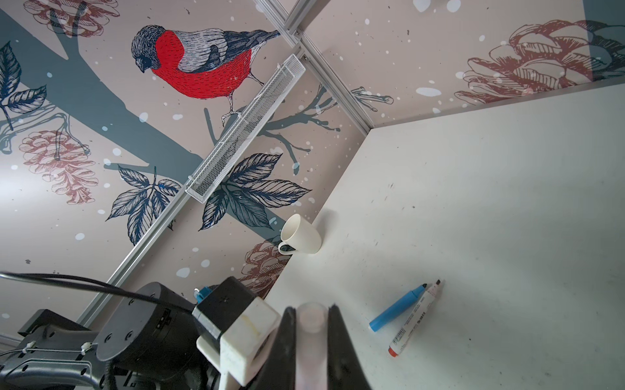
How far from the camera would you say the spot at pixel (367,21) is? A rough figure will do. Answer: Around 54 centimeters.
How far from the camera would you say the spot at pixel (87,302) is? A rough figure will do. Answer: Around 55 centimeters.
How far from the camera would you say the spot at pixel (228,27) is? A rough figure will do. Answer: Around 62 centimeters.
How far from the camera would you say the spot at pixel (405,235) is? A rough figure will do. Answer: Around 45 centimeters.
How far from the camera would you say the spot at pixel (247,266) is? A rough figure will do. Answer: Around 73 centimeters.
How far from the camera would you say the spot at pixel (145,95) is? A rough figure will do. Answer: Around 56 centimeters.
